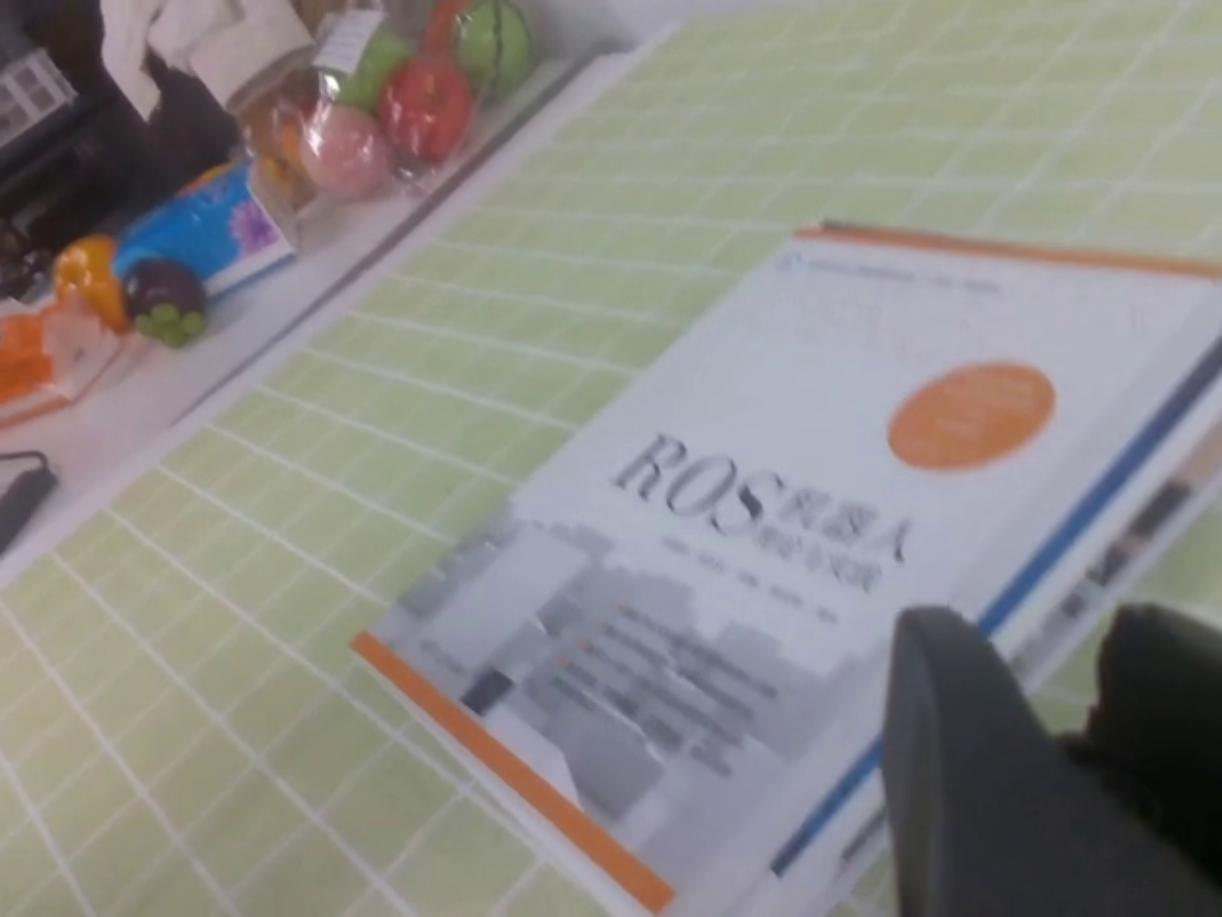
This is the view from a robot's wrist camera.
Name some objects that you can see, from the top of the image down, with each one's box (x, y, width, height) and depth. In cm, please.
- green fruit: [454, 0, 81, 97], 102.0 cm
- green fruit: [330, 27, 82, 86], 97.9 cm
- red apple: [380, 55, 95, 109], 95.4 cm
- pink fruit: [302, 105, 89, 96], 96.6 cm
- blue box: [113, 162, 185, 136], 95.4 cm
- white book: [353, 225, 869, 692], 35.1 cm
- orange plastic package: [0, 296, 120, 130], 93.3 cm

